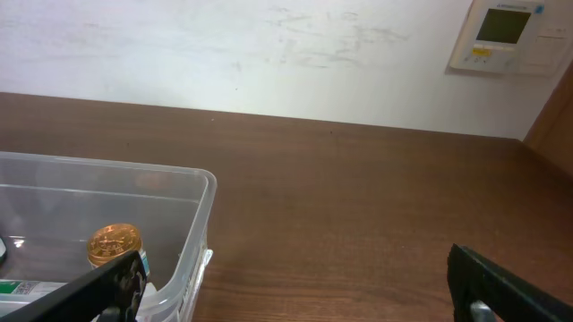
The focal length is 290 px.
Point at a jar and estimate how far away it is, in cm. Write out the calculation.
Position in the image: (116, 240)
Endpoints: (88, 242), (144, 251)
Size in the image = sqrt((144 - 88)^2 + (251 - 242)^2) = 57 px
Physical size ≈ 4.4 cm
Depth = focal length * physical size / size in the image = 290 * 4.4 / 57 = 22.4 cm
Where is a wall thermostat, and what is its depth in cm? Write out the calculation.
Position in the image: (502, 25)
Endpoints: (462, 30), (534, 38)
Size in the image = sqrt((534 - 462)^2 + (38 - 30)^2) = 72 px
Physical size ≈ 13.7 cm
Depth = focal length * physical size / size in the image = 290 * 13.7 / 72 = 55.2 cm
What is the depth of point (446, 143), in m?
0.60
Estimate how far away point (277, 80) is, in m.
0.58
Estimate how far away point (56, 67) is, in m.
0.57
